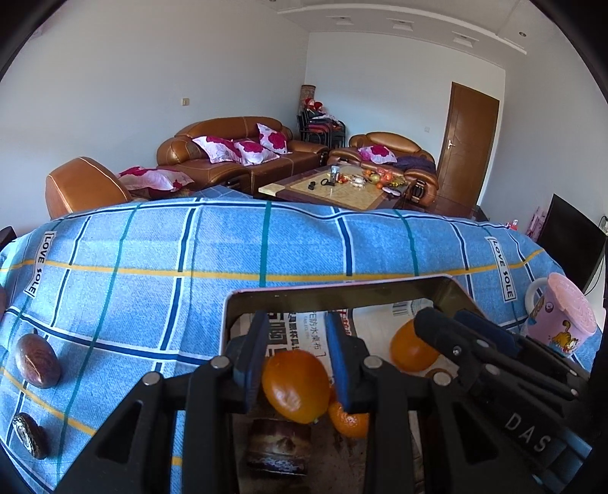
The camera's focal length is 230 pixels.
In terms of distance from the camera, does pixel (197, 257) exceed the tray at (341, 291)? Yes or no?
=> yes
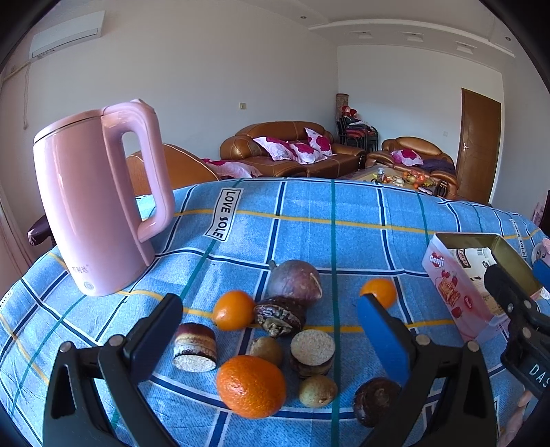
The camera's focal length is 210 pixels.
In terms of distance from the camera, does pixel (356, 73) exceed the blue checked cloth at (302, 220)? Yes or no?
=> yes
